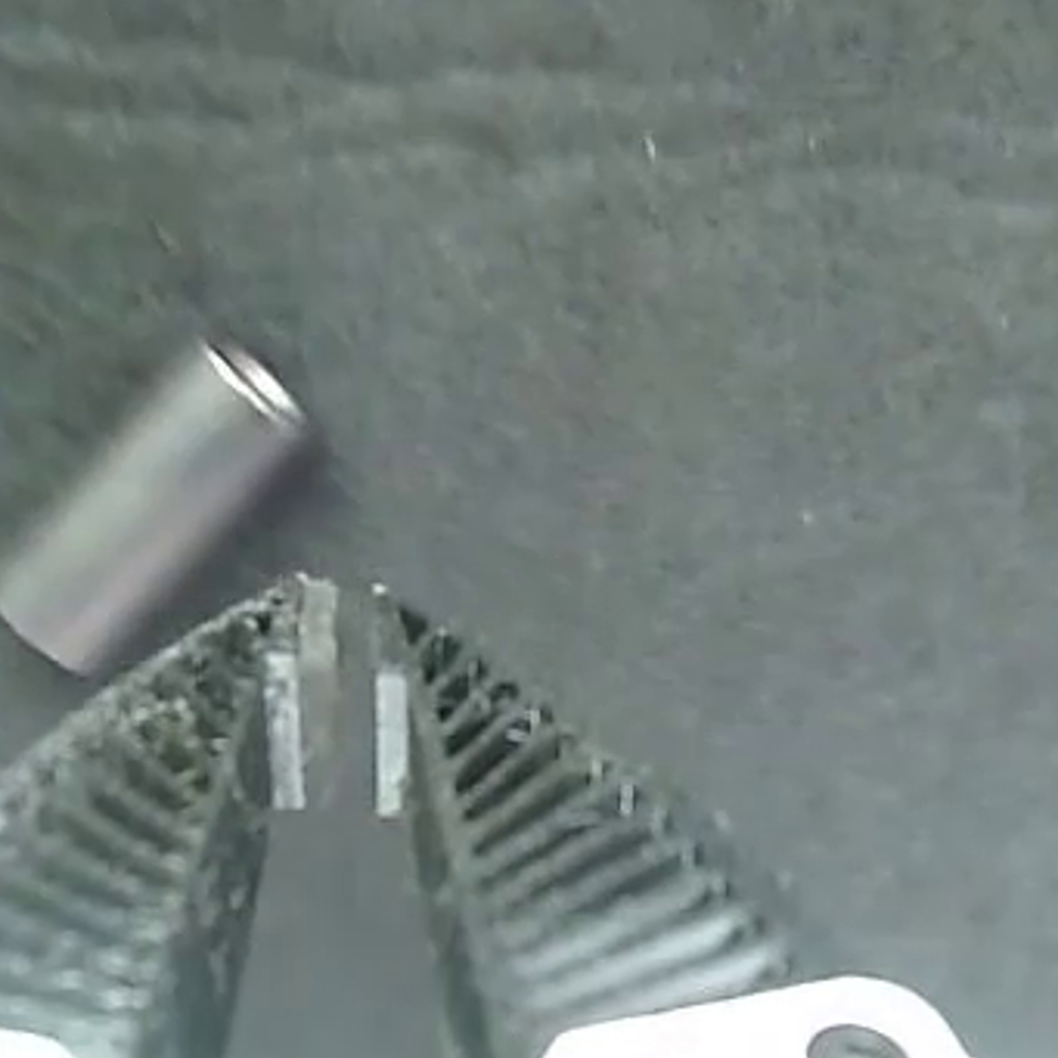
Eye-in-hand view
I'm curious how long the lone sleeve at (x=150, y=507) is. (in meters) 0.040
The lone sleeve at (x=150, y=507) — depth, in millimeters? 147
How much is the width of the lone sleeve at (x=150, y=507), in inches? 0.6
